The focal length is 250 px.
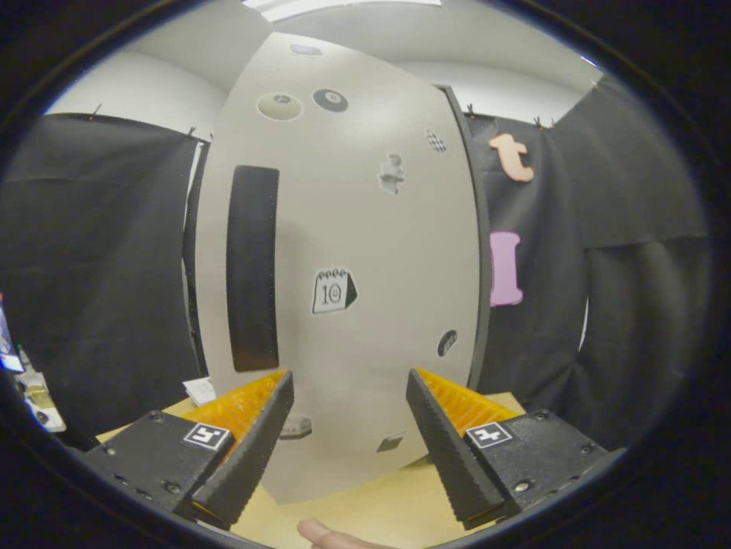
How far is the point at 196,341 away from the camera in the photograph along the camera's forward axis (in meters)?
0.93

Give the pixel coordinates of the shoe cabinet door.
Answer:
[367,229]

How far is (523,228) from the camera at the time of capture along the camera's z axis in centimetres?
80.6

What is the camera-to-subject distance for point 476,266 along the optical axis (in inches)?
13.64

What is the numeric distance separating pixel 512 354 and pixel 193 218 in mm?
1541

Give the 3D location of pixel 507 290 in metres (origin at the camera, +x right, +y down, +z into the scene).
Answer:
(0.529, 0.063, 0.820)

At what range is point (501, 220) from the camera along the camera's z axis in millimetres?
819

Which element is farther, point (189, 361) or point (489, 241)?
point (189, 361)

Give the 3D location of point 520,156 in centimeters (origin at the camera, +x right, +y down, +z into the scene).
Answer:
(67.0, -57.4, 79.2)

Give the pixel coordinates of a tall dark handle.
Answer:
[253,267]

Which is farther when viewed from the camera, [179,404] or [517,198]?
[517,198]

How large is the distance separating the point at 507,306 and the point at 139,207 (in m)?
1.55

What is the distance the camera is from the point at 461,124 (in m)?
0.34

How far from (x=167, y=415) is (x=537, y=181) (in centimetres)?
119.9

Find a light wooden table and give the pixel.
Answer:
[382,503]

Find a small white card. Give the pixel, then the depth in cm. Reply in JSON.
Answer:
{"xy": [201, 390], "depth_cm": 52.6}

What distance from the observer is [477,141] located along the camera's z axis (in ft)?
2.70

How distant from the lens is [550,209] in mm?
782

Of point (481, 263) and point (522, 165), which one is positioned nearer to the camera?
point (481, 263)

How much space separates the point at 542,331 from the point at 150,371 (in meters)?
1.65

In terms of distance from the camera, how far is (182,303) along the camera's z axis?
2.903 feet
